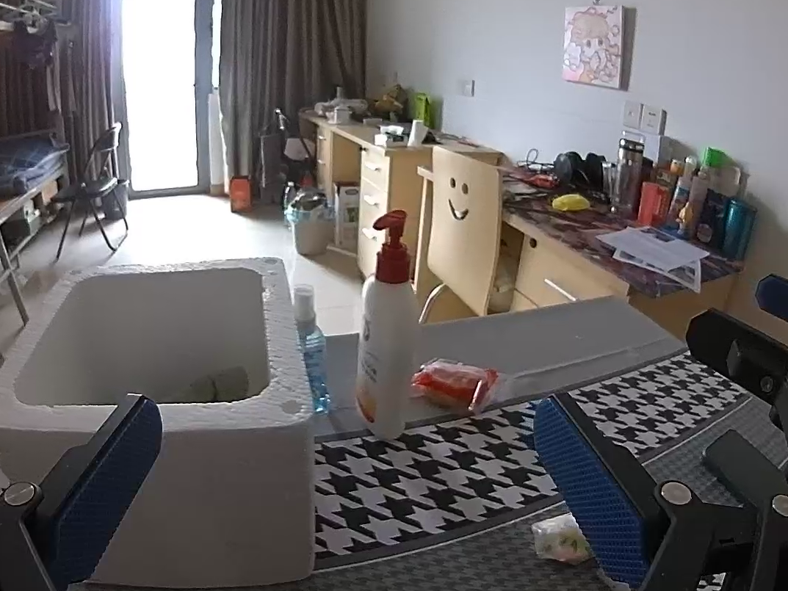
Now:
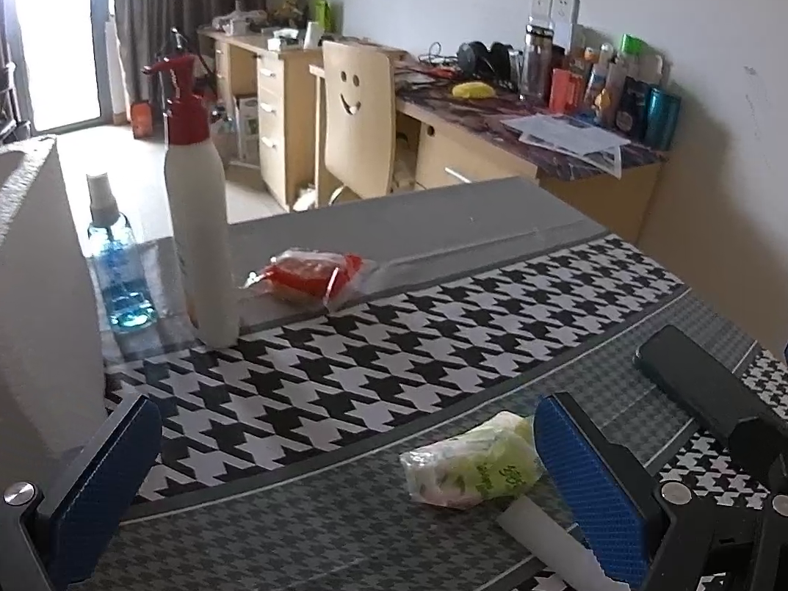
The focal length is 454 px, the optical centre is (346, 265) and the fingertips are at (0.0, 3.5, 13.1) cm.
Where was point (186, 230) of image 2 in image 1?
[387, 350]
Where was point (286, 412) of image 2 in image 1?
[444, 492]
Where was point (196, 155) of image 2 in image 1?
[400, 292]
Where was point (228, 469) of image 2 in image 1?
[402, 533]
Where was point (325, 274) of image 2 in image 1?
[471, 385]
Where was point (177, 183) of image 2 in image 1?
[383, 312]
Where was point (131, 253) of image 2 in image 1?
[320, 356]
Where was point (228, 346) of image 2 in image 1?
[394, 438]
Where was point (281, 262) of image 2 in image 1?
[433, 371]
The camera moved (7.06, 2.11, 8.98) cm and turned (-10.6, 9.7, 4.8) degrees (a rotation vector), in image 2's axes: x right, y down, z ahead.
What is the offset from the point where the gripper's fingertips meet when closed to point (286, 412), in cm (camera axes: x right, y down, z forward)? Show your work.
In image 1: (444, 492)
Lens distortion: too large to triangulate
Depth by eye: about 27.3 cm
Right of the camera: about -3.8 cm
Down from the camera: about 9.3 cm
Offset = (right, down, depth) - fingertips = (-3.8, 9.3, 27.3) - (0.0, 3.5, 13.1) = (-3.8, 5.8, 14.2) cm
Is that point where the fingertips would close? no
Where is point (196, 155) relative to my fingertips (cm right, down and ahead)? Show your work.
In image 1: (400, 292)
Lens distortion: too large to triangulate
Depth by eye: about 25.0 cm
Right of the camera: about -8.8 cm
Down from the camera: about -6.5 cm
Offset = (right, down, depth) - fingertips = (-8.8, -6.5, 25.0) - (0.0, 3.5, 13.1) = (-8.8, -10.0, 11.9) cm
Is that point where the fingertips would close? no
